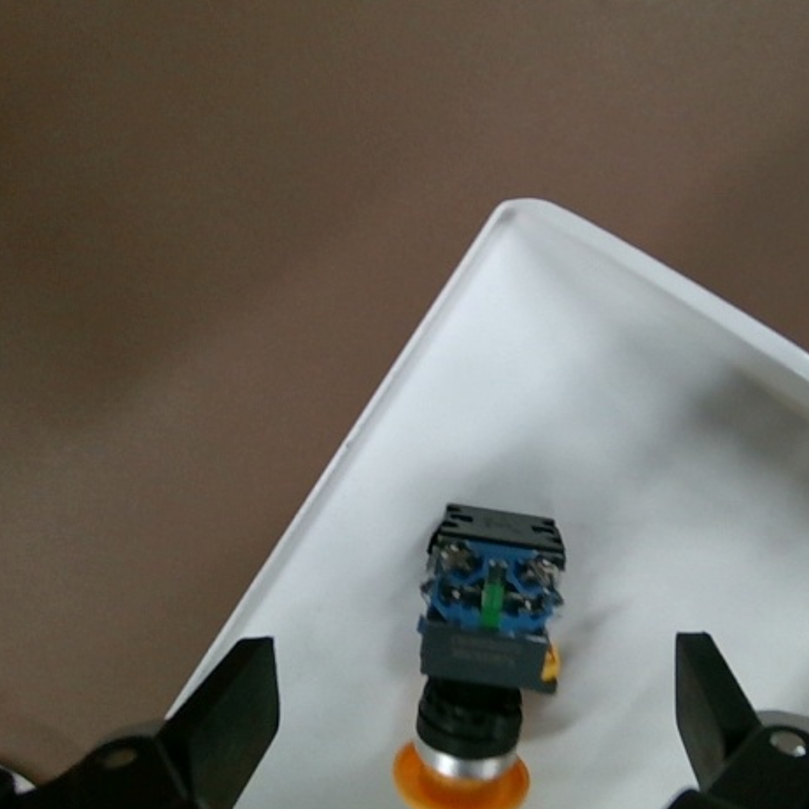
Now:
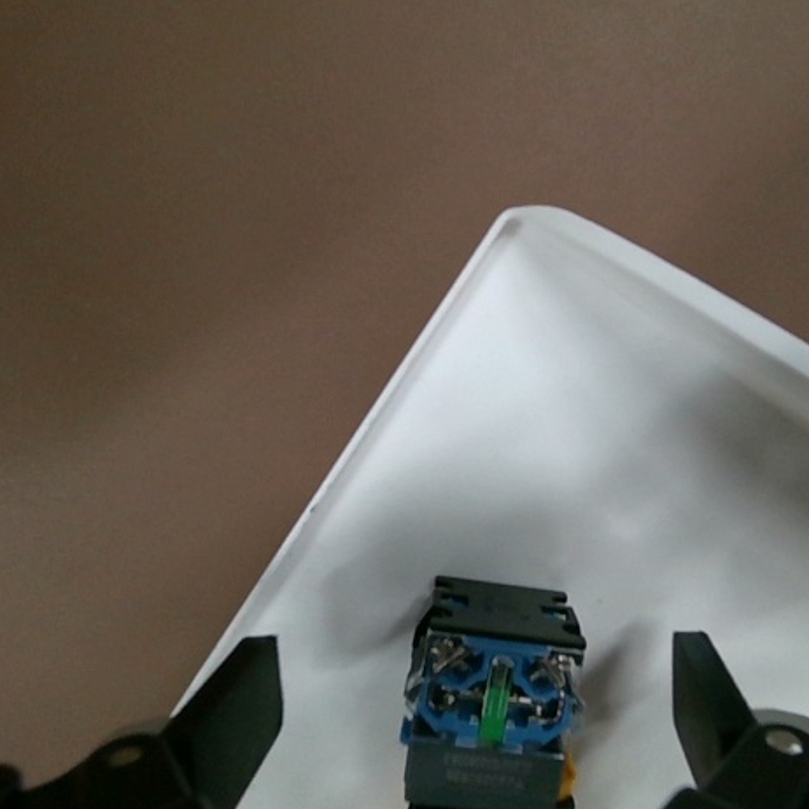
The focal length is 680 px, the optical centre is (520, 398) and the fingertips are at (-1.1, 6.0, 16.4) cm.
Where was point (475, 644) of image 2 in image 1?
[476, 548]
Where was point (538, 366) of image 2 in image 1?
[536, 340]
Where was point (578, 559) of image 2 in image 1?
[568, 494]
